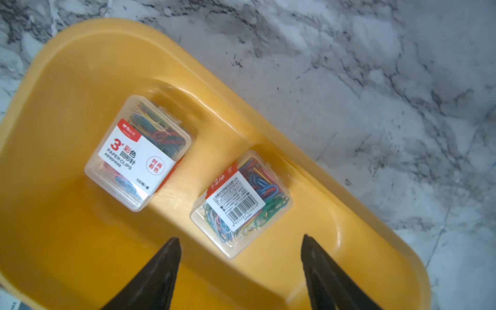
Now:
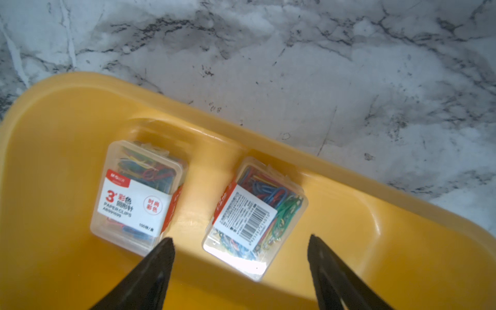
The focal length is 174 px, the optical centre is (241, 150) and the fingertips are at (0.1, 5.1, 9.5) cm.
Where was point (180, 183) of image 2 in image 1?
[184, 154]
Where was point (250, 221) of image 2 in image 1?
[240, 206]
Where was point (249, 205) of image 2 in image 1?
[243, 191]
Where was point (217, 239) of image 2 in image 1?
[202, 214]
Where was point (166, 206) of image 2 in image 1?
[167, 171]
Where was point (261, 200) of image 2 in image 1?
[254, 190]
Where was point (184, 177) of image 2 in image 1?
[189, 149]
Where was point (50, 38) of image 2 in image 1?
out of view
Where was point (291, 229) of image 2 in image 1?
[272, 222]
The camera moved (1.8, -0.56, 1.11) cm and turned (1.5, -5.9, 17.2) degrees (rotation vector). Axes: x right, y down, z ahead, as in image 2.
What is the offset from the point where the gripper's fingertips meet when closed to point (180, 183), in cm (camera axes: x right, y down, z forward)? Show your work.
In image 1: (184, 154)
Lens distortion: small
With the camera's turn undone = (184, 154) rotated by (-1.5, 5.9, -17.2) degrees = (207, 172)
Shift in x = 207 - 180 = 27 px
Pixels from centre = 207 - 241 = -34 px
Depth = (focal length · move right - pixels from centre · move ahead) / shift = (174 · 1.8 - (-34) · 1.11) / 27 = (313.2 - (-37.74)) / 27 = 350.94 / 27 = 13.0 cm
Right of the camera ≈ -4.6 cm
Down from the camera ≈ 2.3 cm
Offset = (right, down, depth) - fingertips = (-4.6, 2.3, 13.0) - (0.1, 5.1, 9.5) = (-4.7, -2.8, 3.5) cm
Is that point where the fingertips would close? no
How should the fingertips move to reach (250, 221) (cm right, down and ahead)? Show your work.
In image 1: (240, 206)
Lens distortion: small
With the camera's turn undone = (240, 206) rotated by (-1.5, 5.9, -17.2) degrees = (275, 207)
Shift in x = 275 - 250 = 25 px
Pixels from centre = 275 - 241 = 34 px
Depth = (focal length · move right - pixels from centre · move ahead) / shift = (174 · 1.8 - 34 · 1.11) / 25 = (313.2 - 37.74) / 25 = 275.46 / 25 = 11.0 cm
Right of the camera ≈ 0.6 cm
Down from the camera ≈ 4.2 cm
Offset = (right, down, depth) - fingertips = (0.6, 4.2, 11.0) - (0.1, 5.1, 9.5) = (0.5, -0.9, 1.5) cm
Is that point where the fingertips would close? no
